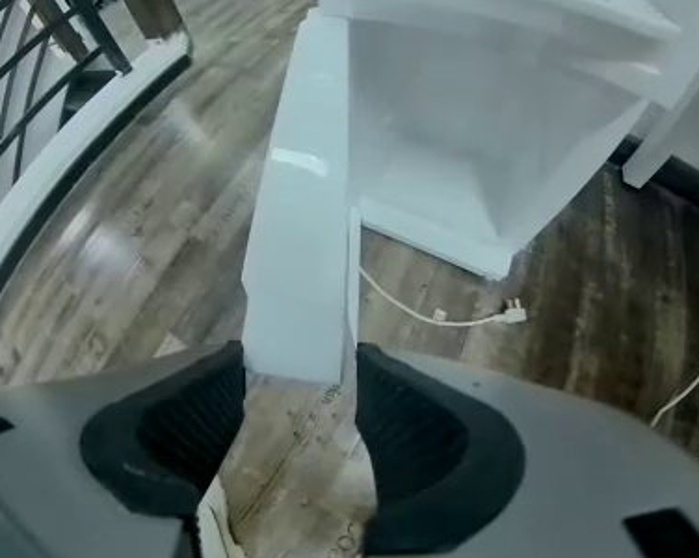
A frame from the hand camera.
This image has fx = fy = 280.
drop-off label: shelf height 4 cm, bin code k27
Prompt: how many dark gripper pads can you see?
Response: two

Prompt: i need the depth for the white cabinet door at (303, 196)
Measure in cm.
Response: I'd estimate 11.9 cm.

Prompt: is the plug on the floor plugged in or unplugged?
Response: unplugged

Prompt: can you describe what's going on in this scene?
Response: a gripper with two dark padded fingers is at the edge of a white panel that looks like the door of a white cabinet or appliance. the floor is wood-look planks, with a white cable and plug lying on it. there's a dark railing over in the upper left.

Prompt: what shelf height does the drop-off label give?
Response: the label gives a shelf height of 4 cm.

